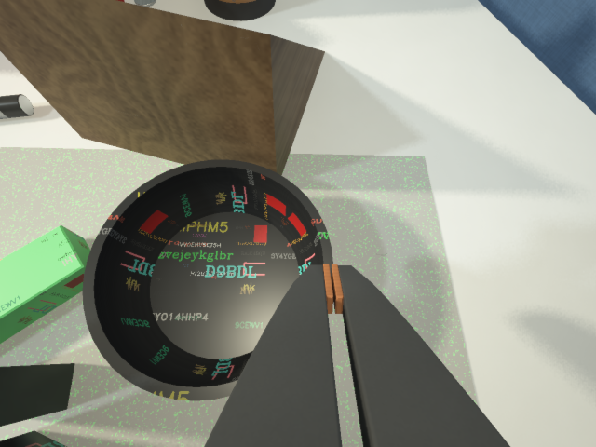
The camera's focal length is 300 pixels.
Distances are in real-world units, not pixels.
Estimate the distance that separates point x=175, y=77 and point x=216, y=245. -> 9 centimetres
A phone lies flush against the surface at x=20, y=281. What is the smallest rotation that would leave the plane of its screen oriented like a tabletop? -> 0 degrees
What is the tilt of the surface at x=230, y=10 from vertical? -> 0 degrees
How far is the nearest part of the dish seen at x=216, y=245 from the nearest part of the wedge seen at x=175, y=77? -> 1 centimetre
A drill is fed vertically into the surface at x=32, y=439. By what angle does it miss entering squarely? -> 90 degrees
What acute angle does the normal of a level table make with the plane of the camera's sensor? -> 66 degrees
